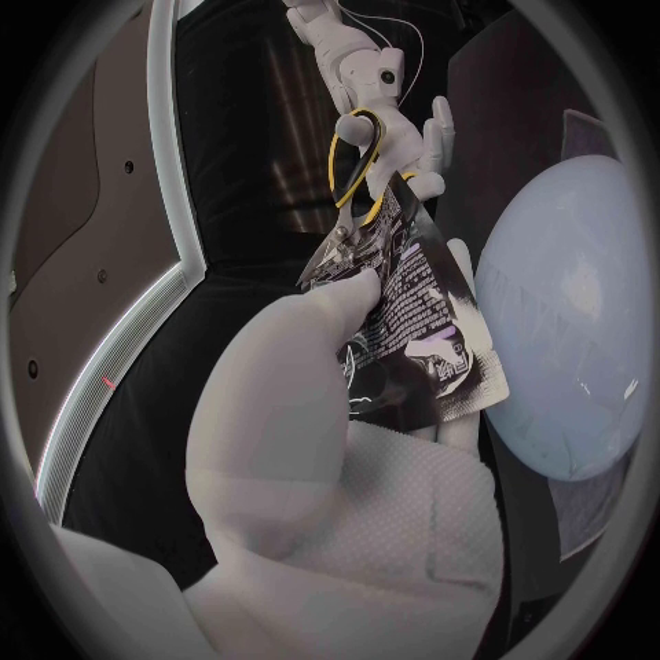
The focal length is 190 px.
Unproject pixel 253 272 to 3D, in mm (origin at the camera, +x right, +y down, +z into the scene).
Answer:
(-576, -349, 1285)

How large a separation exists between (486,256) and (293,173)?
120.2 cm

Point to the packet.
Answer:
(413,323)

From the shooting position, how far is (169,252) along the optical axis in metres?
1.004

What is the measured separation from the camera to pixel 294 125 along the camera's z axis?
82.2cm

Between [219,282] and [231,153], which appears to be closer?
[231,153]

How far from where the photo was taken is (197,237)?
44.12 inches

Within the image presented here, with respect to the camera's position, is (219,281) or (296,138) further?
(219,281)

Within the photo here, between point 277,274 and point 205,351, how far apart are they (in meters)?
0.632

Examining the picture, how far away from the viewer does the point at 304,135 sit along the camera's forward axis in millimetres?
850

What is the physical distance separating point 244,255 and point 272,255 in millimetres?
263

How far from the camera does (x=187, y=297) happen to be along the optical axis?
1.227m

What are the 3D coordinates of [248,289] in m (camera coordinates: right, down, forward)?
(-0.572, -0.233, 1.193)

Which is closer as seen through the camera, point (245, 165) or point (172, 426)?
point (172, 426)

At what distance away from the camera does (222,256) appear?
1.365 m

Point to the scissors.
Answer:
(355,158)

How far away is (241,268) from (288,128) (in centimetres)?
88.4

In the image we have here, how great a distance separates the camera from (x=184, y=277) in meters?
1.193

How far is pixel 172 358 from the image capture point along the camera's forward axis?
889 millimetres

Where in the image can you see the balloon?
(569, 315)
